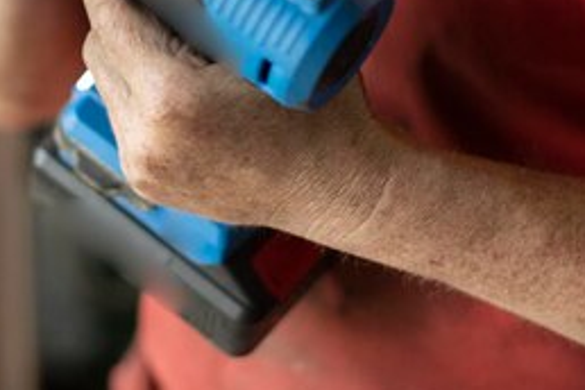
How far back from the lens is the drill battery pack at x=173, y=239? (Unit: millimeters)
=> 806 millimeters.
